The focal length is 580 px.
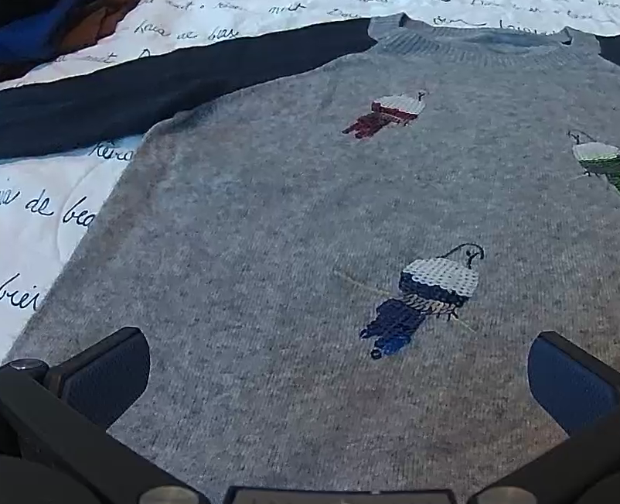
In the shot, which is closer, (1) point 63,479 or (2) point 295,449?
(1) point 63,479

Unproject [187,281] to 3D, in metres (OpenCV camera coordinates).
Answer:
(-0.058, 0.014, 0.268)

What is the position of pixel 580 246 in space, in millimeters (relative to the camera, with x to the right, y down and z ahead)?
(133, -1, 263)

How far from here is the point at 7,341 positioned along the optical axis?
0.248m

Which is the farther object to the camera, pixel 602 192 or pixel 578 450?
pixel 602 192

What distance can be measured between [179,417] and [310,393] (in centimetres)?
5.1

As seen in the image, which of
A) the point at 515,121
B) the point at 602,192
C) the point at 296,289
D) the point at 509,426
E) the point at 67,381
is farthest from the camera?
the point at 515,121

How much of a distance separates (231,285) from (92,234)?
0.276 ft

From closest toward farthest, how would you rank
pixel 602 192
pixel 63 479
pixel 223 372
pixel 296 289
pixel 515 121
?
pixel 63 479 < pixel 223 372 < pixel 296 289 < pixel 602 192 < pixel 515 121

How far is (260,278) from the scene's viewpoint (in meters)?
0.267

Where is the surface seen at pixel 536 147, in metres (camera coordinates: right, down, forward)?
(0.140, -0.063, 0.334)

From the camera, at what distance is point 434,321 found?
24.0 cm

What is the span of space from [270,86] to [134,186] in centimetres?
14.4

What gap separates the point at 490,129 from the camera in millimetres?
353

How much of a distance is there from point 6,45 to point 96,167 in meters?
0.249

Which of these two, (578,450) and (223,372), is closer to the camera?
(578,450)

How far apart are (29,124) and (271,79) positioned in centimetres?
19.2

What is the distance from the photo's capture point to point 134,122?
0.379 metres

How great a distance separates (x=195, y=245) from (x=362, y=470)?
145 millimetres

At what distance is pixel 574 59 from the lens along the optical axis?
42.1 cm

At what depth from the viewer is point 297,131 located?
0.369 metres

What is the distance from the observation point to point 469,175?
1.050ft

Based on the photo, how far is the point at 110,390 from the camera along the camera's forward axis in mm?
118
